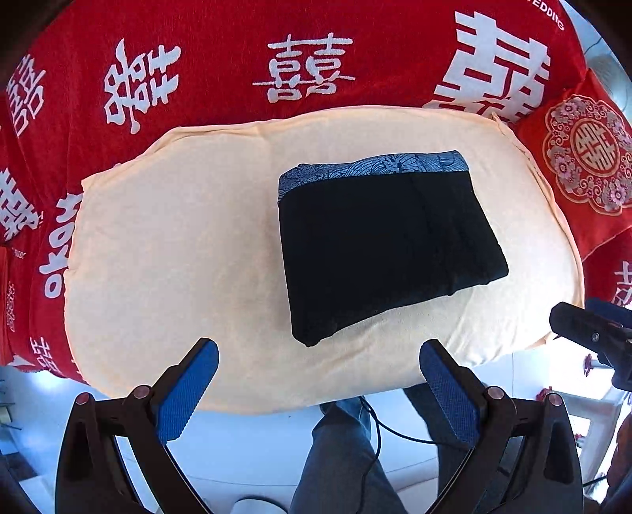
the point at <241, 442> distance from viewpoint - 70.0 centimeters
which nearer the point at <186, 158> vs the point at <318, 271> - the point at <318, 271>
depth order the point at <467, 227> vs the point at <201, 309> - farther - the point at <201, 309>
